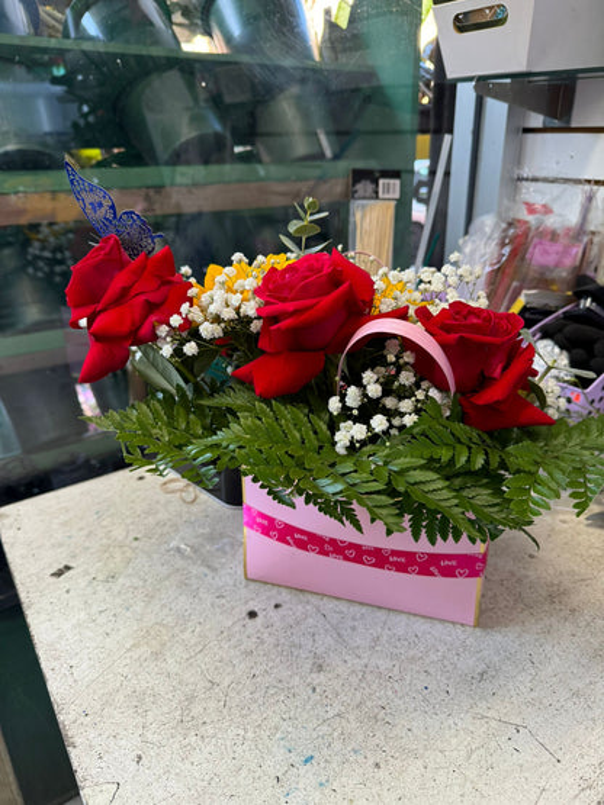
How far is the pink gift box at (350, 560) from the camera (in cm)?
61.3
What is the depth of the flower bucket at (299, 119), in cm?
135.2
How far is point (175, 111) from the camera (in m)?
1.202
